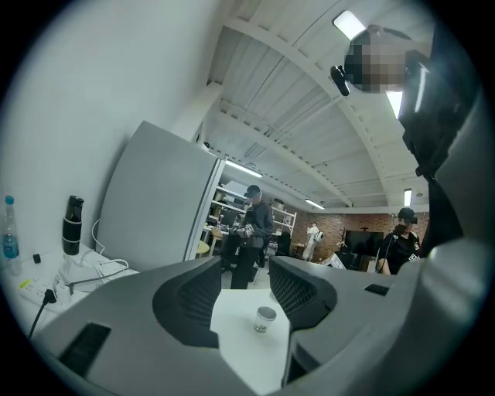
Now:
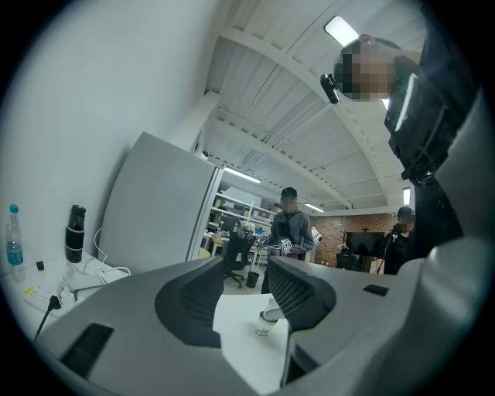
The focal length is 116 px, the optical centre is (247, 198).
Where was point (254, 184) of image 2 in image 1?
[255, 178]
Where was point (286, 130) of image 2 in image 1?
[290, 124]
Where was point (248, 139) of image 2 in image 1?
[251, 132]
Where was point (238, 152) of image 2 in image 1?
[240, 145]
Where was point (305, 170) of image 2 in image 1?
[307, 166]
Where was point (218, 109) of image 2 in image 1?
[220, 100]
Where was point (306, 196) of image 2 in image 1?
[307, 192]
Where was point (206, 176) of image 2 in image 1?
[207, 168]
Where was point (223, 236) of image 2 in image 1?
[223, 229]
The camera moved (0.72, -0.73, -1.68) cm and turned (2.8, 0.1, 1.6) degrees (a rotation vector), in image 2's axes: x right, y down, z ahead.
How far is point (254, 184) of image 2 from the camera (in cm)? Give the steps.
In image 1: (255, 178)
Lens distortion: small
With the camera's turn undone = (255, 178) rotated by (-2.8, -0.1, -1.6) degrees = (254, 184)
Parallax in x = 254 − 254 = 0 px, too small to triangulate
Depth by eye ≈ 440.1 cm
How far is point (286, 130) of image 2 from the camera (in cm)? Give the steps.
In image 1: (290, 124)
Lens distortion: too large to triangulate
Depth by eye ≈ 189.7 cm
